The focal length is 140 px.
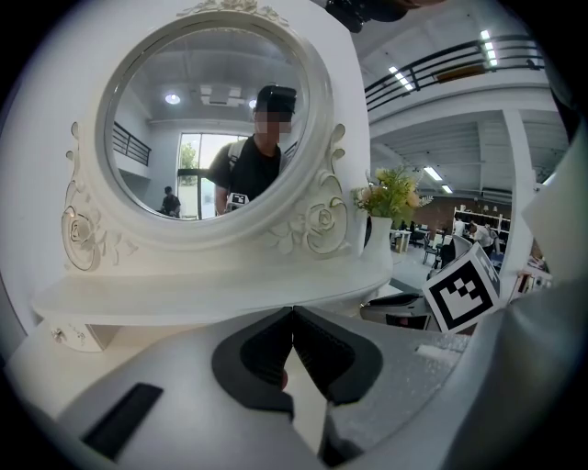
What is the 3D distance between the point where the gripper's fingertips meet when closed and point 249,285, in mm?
127

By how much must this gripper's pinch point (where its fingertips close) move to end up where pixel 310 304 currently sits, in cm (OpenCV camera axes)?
(1.3, 3.7, 6.1)

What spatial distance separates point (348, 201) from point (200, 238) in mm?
347

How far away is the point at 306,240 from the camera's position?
28.6cm

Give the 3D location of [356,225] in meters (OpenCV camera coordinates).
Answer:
(0.182, -0.030, 0.389)

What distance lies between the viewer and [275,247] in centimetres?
26.9

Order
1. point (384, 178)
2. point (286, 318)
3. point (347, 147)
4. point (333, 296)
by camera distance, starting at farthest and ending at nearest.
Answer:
point (347, 147), point (384, 178), point (333, 296), point (286, 318)

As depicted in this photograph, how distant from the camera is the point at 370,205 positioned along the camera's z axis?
317 mm

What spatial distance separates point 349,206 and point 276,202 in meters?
0.217

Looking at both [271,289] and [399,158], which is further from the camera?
[399,158]

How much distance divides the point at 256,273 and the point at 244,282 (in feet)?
0.124

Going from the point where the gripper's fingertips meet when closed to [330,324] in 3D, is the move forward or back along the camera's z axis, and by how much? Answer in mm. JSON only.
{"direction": "back", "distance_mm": 38}

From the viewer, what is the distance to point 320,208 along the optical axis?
0.917 feet

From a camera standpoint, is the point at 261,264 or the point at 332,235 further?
the point at 332,235

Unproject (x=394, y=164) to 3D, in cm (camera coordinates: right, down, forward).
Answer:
(248.7, -176.3, 279.0)

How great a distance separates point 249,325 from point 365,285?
20.2 centimetres

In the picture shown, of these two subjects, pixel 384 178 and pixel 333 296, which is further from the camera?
pixel 384 178

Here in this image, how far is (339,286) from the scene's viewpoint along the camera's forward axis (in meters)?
0.207

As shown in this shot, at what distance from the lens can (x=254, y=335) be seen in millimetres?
62

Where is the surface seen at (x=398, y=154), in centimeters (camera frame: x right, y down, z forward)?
(241.1, -188.4, 251.1)

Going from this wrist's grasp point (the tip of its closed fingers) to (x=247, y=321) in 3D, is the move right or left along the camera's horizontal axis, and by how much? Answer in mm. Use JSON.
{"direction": "left", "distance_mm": 37}

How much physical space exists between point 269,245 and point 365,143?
1.386 feet

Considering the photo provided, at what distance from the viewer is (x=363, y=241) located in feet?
1.291

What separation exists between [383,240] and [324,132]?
11.36 inches

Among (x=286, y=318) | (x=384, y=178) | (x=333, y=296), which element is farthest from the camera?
(x=384, y=178)

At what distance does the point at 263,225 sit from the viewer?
0.783 ft

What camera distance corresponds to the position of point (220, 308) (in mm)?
145
